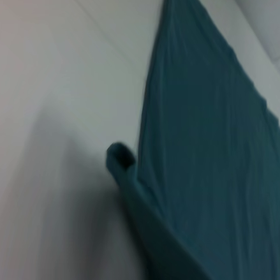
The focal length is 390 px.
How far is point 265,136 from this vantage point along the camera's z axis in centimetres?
66.3

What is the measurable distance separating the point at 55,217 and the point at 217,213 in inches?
8.52

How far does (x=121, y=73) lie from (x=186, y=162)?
0.358 feet

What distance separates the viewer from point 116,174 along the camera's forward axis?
25.8 cm

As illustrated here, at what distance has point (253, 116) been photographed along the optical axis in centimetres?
64.6

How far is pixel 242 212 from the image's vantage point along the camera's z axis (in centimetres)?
45.7

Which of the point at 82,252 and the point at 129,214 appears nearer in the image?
the point at 82,252

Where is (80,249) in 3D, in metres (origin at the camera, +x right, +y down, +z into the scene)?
(-0.035, 0.065, 0.234)

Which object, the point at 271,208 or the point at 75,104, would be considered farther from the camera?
the point at 271,208

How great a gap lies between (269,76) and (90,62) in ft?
2.25

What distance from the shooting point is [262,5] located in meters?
0.89

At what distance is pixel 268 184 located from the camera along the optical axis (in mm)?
579

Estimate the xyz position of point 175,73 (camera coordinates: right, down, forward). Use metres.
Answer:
(0.040, -0.077, 0.445)

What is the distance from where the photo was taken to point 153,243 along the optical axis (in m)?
0.26

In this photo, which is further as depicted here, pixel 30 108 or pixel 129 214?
pixel 129 214

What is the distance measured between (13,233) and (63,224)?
0.04m

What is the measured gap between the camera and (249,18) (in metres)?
0.92
